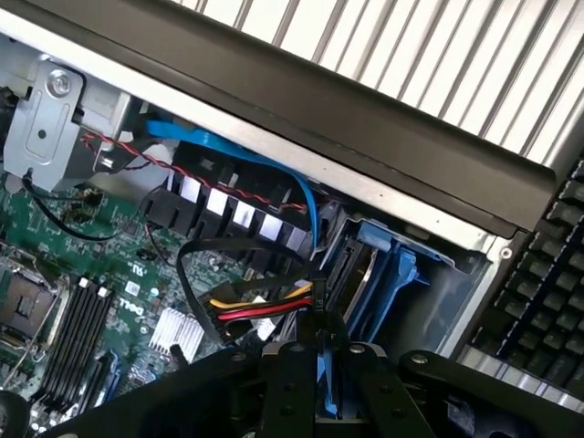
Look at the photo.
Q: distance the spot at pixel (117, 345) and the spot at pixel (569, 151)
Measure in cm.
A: 45.6
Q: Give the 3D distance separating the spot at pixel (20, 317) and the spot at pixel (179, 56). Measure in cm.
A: 34.9
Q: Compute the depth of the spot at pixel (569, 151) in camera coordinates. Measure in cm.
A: 30.3
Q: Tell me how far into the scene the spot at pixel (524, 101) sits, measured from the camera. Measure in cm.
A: 31.0
